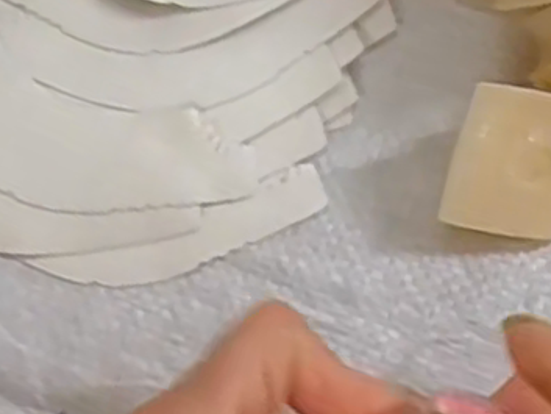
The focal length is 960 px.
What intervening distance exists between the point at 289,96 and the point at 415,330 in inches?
2.95

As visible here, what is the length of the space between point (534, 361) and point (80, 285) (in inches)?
5.15

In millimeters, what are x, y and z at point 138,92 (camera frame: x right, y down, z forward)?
(-40, -33, 273)

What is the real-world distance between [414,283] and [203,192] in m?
0.064

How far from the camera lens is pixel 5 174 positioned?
10.61 inches

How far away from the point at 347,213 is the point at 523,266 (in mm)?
51

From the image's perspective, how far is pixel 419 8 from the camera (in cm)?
28.9

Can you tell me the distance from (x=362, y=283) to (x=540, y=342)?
0.082 meters

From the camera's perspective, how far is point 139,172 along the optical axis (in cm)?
26.9

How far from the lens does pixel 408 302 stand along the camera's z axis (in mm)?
265

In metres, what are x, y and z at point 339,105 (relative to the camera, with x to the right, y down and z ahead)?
(0.019, -0.030, 0.278)

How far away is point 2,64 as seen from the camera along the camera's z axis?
0.913ft

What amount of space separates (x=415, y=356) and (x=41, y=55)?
13.7 cm

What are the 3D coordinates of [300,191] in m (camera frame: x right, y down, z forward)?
(0.007, -0.005, 0.272)

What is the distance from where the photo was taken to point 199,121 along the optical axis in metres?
0.271

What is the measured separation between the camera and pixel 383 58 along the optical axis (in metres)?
0.284

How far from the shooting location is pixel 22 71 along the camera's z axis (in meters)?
0.277

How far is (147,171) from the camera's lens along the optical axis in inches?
10.58
